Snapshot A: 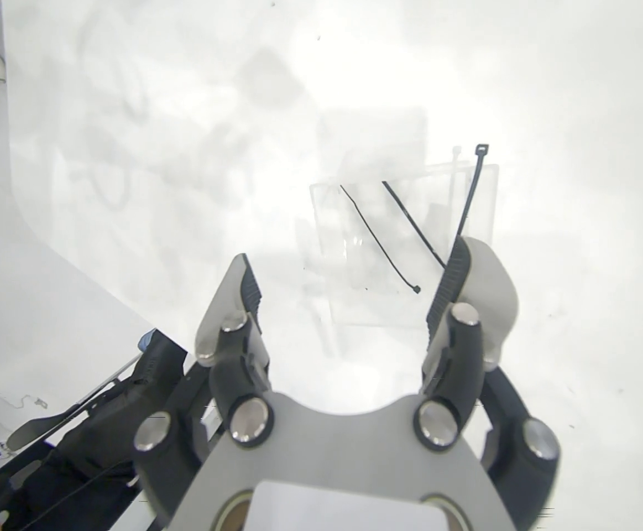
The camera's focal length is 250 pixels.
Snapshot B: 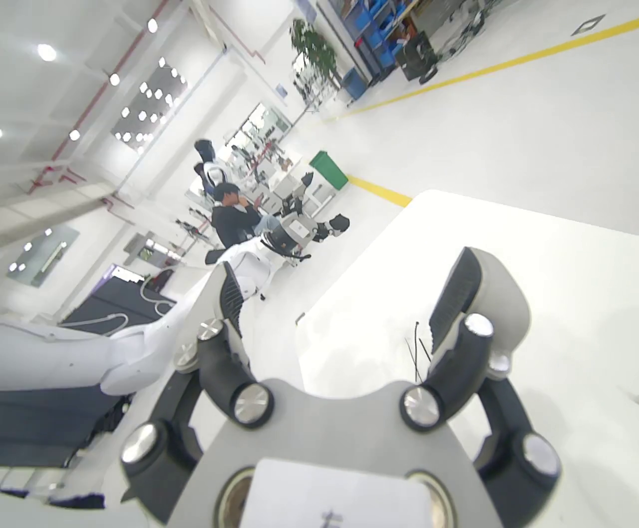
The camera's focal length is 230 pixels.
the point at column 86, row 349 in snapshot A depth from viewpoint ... 193.2cm.
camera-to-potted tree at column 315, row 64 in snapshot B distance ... 448.6cm.
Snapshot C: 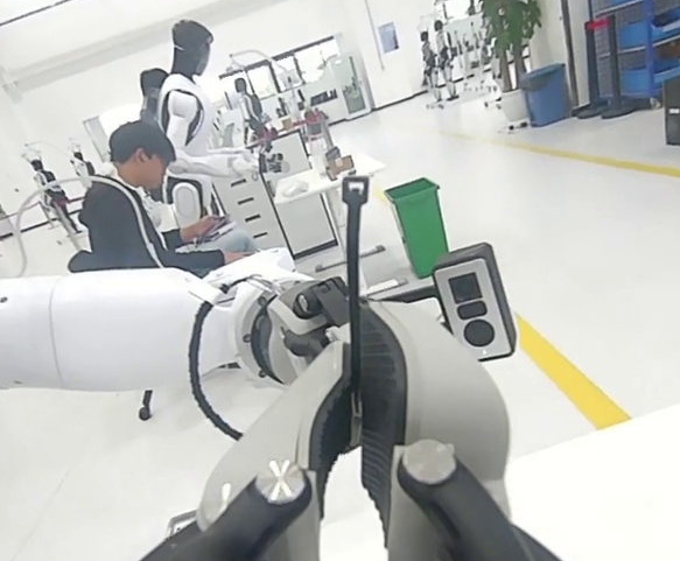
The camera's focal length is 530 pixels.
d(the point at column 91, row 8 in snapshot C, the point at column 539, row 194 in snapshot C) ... 538.5cm.
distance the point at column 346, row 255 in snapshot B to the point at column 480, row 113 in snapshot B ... 158.2cm.
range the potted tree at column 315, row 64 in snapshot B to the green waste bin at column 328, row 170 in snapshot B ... 329.9cm.
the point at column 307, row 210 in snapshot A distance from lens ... 18.1cm.
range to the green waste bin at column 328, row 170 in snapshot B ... 269.3cm.
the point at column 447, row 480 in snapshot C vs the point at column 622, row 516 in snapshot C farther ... The point at column 622, row 516 in snapshot C.
